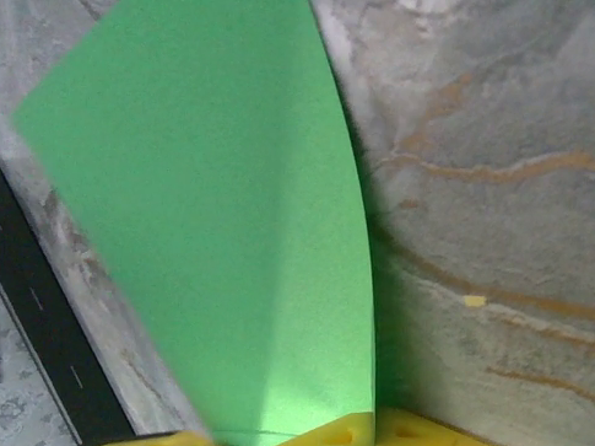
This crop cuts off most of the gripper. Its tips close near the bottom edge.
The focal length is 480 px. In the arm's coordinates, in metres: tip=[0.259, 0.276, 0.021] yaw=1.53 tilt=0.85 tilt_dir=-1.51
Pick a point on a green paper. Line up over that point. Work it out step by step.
Green paper: pixel (188, 133)
Spot straight below the gripper: (393, 420)
Gap right in the image ≈ -0.056 m
Gap up in the image ≈ 0.049 m
Image right, in the arm's axes = (cos(yaw), sin(yaw)) = (cos(1.53), sin(1.53)) = (0.041, 0.999)
Image up, in the arm's axes = (-sin(yaw), cos(yaw)) = (-0.999, 0.041)
Move = gap right · image right + gap up · image up = -0.056 · (0.041, 0.999) + 0.049 · (-0.999, 0.041) = (-0.051, -0.054) m
New position = tip + move = (0.259, 0.276) + (-0.051, -0.054) = (0.208, 0.222) m
Length of the move = √((-0.051)² + (-0.054)²) = 0.074 m
Lined up before the move (within 0.02 m)? 0.074 ≥ 0.02, so no
